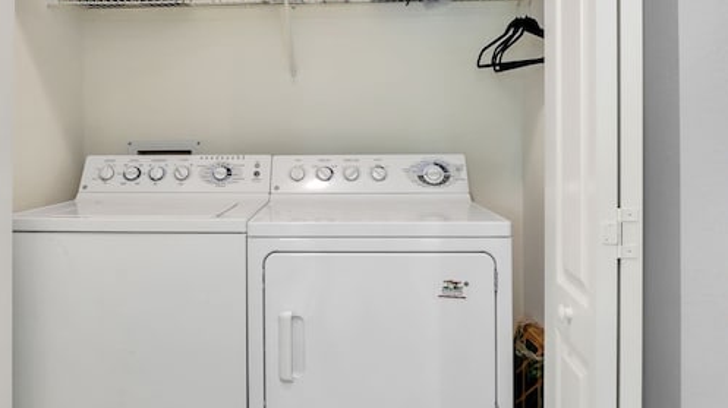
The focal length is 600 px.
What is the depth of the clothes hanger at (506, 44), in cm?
218.6
